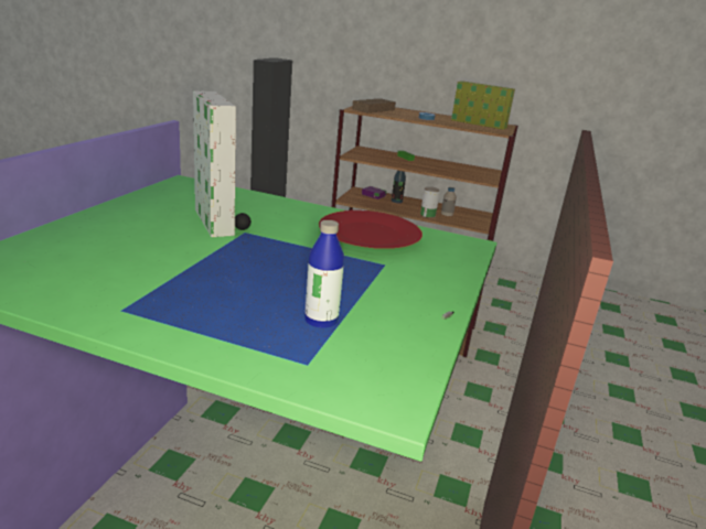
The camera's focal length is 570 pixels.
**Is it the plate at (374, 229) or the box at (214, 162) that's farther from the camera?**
The plate.

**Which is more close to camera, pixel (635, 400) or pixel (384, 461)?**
Pixel (384, 461).

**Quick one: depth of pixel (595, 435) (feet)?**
7 feet.

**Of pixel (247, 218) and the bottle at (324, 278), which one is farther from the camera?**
Pixel (247, 218).

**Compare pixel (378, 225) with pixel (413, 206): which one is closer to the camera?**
Pixel (378, 225).

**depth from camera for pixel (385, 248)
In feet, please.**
4 feet.

